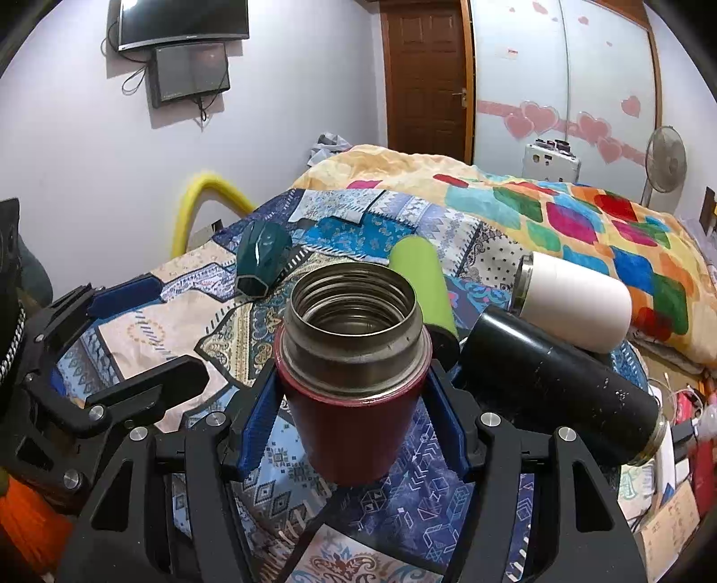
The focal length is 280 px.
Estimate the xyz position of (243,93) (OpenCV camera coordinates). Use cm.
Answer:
(-57.9, -110.1, 111.7)

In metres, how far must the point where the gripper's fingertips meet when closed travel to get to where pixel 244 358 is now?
0.170

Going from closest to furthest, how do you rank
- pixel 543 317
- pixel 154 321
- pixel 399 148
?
pixel 543 317 < pixel 154 321 < pixel 399 148

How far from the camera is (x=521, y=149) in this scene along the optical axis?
149.6cm

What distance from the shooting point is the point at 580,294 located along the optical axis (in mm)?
196

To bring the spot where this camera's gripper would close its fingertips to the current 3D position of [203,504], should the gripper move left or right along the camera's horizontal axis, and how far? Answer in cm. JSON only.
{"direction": "left", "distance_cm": 3.4}

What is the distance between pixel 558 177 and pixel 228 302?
1.755 m

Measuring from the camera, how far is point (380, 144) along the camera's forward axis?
259.8 centimetres

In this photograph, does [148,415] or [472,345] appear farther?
[472,345]

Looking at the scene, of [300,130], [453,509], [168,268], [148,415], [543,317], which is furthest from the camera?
[300,130]

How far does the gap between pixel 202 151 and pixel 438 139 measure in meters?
2.134

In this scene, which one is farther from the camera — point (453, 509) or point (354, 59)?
point (354, 59)

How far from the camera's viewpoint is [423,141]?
2.367 meters

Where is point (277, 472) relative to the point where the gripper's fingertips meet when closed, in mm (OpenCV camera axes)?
(-53, 88, 36)

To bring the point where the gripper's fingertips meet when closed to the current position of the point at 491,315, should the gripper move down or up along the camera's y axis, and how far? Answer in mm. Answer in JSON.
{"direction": "up", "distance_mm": 22}

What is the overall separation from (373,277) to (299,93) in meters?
1.922

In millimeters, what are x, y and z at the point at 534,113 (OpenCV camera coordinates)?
(1271, -1266, 1276)

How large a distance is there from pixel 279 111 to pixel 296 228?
4.023 ft

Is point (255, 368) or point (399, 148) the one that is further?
point (399, 148)

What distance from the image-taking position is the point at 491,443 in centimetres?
6.2

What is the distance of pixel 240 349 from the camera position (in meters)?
0.264

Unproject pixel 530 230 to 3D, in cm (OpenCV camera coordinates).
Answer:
(39.5, -14.7, 50.5)

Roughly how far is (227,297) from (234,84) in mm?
1393

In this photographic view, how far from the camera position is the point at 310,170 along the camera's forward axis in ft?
2.592

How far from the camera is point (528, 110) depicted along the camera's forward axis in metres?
1.289

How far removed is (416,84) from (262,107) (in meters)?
1.647

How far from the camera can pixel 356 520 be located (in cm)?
13.5
